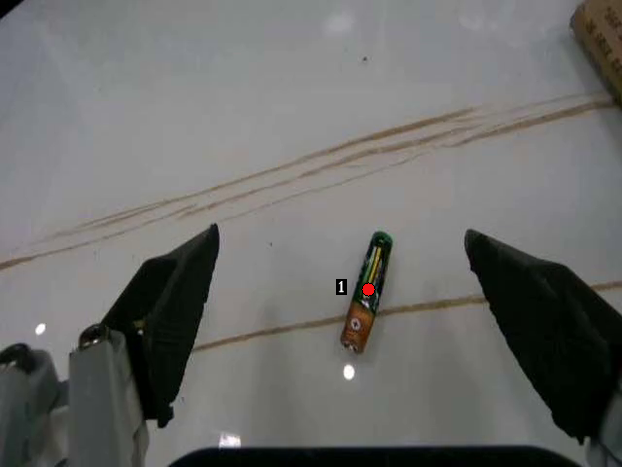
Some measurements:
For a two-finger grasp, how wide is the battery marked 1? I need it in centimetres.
1.1 centimetres

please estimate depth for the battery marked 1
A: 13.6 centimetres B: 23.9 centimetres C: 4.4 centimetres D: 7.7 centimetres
A

